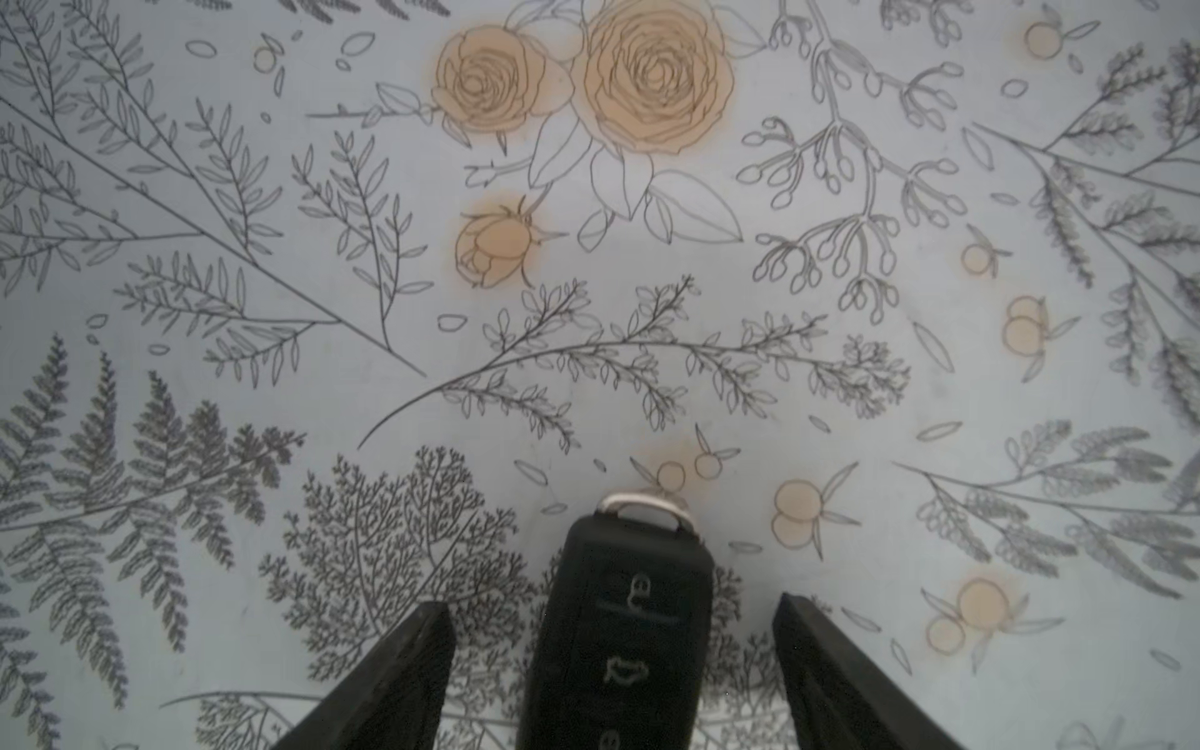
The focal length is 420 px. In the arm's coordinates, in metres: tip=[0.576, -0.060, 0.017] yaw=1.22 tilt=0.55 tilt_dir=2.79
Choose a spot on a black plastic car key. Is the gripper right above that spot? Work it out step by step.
Black plastic car key: pixel (622, 642)
Going straight down, the gripper lands at: (607, 616)
Error right in the image ≈ 0.002 m
Error up in the image ≈ 0.002 m
Image right, in the arm's axes = (cos(yaw), sin(yaw)) = (cos(1.22), sin(1.22)) = (0.344, 0.939)
Image up, in the arm's axes = (-sin(yaw), cos(yaw)) = (-0.939, 0.344)
Move = error right × image right + error up × image up = 0.002 × (0.344, 0.939) + 0.002 × (-0.939, 0.344) = (-0.001, 0.003) m
Target = tip + move = (0.576, -0.060) + (-0.001, 0.003) = (0.575, -0.057) m
Distance to move = √((-0.001)² + 0.003²) = 0.003 m
Lined up (within 0.02 m)? 0.003 < 0.02, so yes
